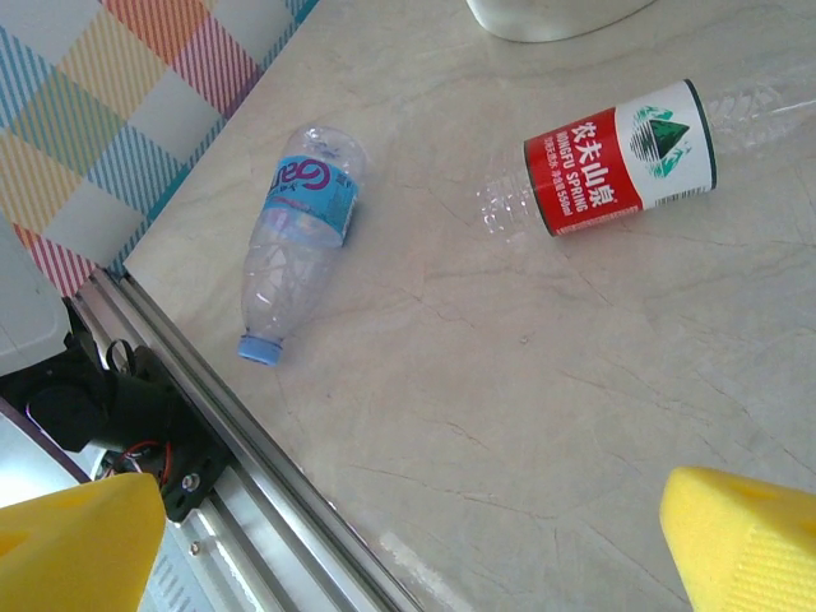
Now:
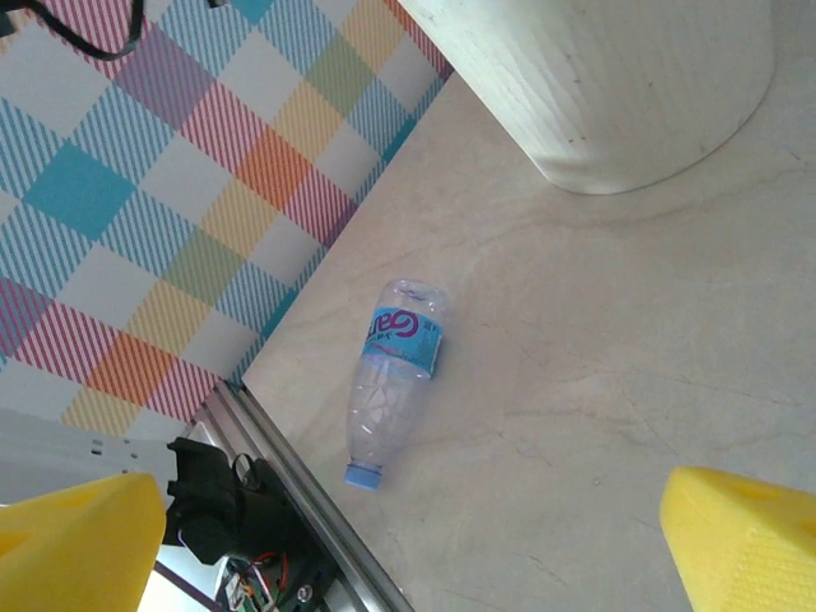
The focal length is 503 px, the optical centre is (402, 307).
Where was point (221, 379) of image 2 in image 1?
[98, 267]
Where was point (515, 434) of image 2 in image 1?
[436, 297]
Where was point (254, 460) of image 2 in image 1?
[134, 348]
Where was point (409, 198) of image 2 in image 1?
[325, 57]
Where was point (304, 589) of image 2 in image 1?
[189, 477]
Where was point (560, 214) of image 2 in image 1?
[496, 66]
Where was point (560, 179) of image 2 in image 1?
[499, 20]
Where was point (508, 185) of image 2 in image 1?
[438, 38]
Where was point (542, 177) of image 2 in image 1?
[478, 26]
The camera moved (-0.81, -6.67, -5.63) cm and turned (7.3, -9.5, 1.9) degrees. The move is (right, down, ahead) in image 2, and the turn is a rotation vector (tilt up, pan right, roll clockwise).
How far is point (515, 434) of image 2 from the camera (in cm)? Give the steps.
Same point in image 1: (436, 297)
Lens distortion: small
Without the rotation = (436, 297) rotated by (-7.3, 9.5, -1.9) degrees = (523, 359)
Shift in y = 359 − 434 = -75 px
Pixels from centre = 359 − 307 = 52 px
Depth = (focal length × move down − pixels from centre × move ahead) ÷ shift = (503 × (-6.67) − 52 × (-5.63)) ÷ (-75) = (-3355.01 − (-292.76)) ÷ (-75) = -3062.25 ÷ (-75) = 40.8 cm
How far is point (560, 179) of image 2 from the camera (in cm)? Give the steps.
Same point in image 1: (499, 20)
Lens distortion: small
Without the rotation = (499, 20) rotated by (-7.3, 9.5, -1.9) degrees = (572, 85)
Shift in y = 85 − 179 = -94 px
Pixels from centre = 85 − 307 = -222 px
Depth = (focal length × move down − pixels from centre × move ahead) ÷ shift = (503 × (-6.67) − (-222) × (-5.63)) ÷ (-94) = (-3355.01 − 1249.86) ÷ (-94) = -4604.87 ÷ (-94) = 49.0 cm
